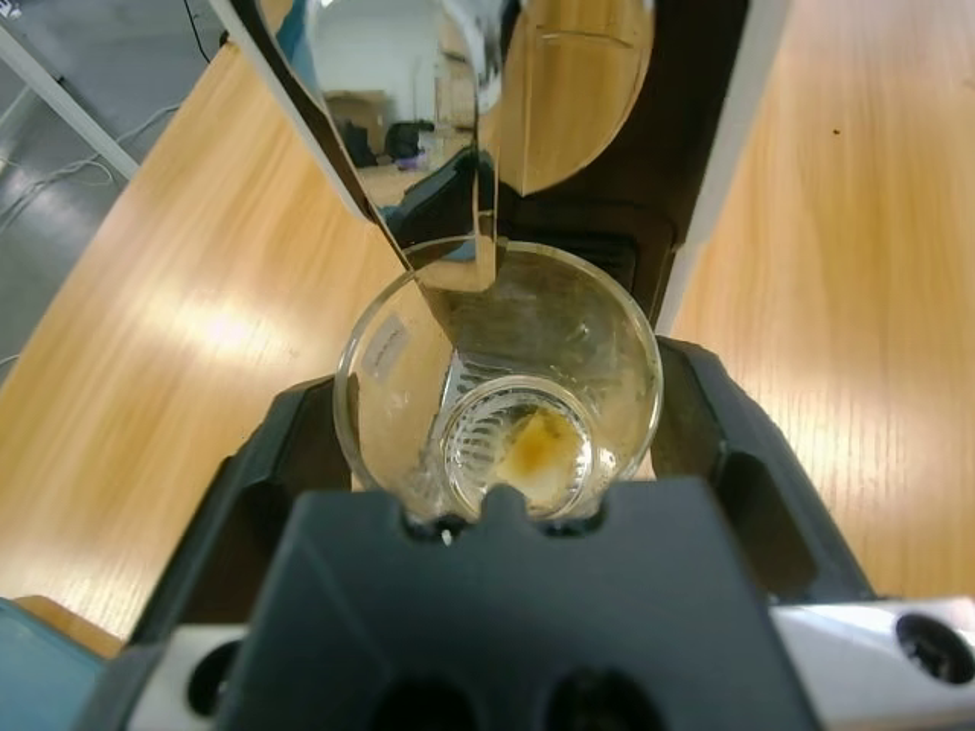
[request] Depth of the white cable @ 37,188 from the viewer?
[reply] Roughly 1.731m
